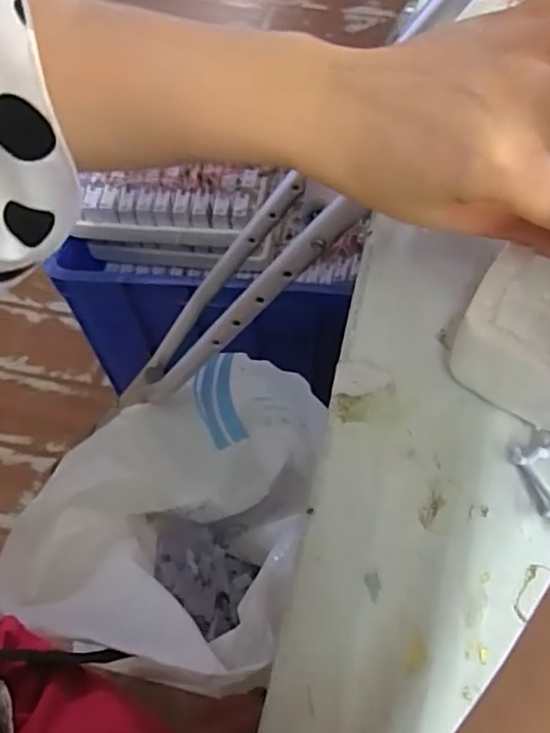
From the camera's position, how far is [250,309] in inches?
17.99

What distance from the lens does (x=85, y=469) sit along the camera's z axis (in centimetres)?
57.7

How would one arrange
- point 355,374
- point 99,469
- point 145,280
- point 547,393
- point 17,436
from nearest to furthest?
point 547,393 < point 355,374 < point 99,469 < point 145,280 < point 17,436

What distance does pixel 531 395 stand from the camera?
0.852 ft

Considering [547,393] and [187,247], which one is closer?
[547,393]

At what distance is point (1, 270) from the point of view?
0.379 metres

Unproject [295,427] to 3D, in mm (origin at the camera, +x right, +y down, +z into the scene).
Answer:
(24, 73, 684)

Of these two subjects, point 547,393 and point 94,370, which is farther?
point 94,370

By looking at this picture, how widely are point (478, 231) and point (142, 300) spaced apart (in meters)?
0.659

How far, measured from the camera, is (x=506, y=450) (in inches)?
10.62

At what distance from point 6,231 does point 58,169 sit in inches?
2.22

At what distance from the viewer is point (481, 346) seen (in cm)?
26.3

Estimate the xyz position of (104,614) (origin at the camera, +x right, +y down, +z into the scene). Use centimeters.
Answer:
(-12.8, 19.0, 45.1)

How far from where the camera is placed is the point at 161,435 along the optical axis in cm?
66.8

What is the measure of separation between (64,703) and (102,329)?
0.639 metres

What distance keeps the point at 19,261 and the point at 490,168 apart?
266 millimetres

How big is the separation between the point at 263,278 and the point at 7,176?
166 millimetres

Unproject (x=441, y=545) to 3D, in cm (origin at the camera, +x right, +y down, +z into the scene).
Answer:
(6.9, 7.5, 24.6)

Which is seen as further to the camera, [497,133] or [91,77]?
[91,77]

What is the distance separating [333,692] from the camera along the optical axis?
217 mm

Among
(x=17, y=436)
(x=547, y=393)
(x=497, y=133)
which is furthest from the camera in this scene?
(x=17, y=436)

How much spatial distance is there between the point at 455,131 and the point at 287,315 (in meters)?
0.620

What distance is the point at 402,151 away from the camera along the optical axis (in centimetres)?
24.9
